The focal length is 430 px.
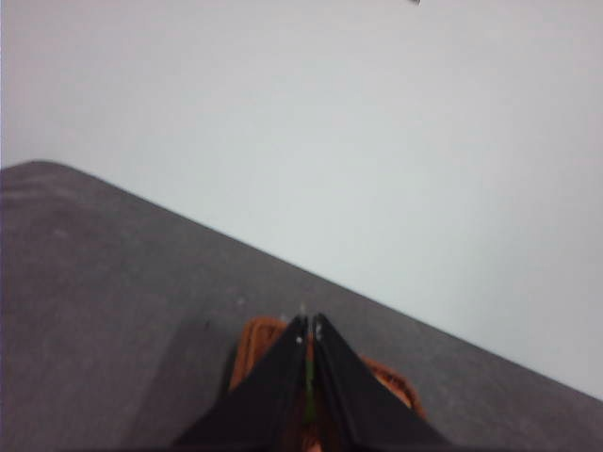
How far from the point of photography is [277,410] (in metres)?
0.078

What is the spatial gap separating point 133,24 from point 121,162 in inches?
8.55

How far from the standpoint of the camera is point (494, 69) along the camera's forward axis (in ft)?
2.232

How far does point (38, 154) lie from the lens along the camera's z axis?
721 mm

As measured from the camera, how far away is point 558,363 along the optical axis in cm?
86.5

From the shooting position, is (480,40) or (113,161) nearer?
(480,40)

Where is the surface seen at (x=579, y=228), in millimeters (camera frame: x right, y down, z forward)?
(474, 5, 767)

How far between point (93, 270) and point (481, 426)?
538 millimetres

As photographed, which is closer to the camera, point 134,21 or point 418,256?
point 134,21

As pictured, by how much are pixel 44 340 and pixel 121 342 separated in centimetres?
6.4

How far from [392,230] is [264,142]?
0.273 m

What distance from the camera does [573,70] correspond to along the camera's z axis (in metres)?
0.682

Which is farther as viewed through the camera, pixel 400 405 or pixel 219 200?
pixel 219 200

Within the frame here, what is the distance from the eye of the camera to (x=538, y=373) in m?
0.878

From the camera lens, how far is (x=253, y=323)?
42.7cm

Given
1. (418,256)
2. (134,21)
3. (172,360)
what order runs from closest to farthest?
(172,360)
(134,21)
(418,256)

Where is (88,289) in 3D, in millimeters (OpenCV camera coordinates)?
(-242, 69, 462)

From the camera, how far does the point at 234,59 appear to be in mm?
673

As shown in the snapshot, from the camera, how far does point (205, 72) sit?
68.0 cm

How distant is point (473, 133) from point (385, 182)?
162mm

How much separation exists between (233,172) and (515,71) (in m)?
0.486

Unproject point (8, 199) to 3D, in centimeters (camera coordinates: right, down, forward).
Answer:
(-38.8, -3.3, 54.8)

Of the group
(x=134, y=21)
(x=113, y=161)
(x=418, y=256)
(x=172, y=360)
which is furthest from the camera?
(x=418, y=256)
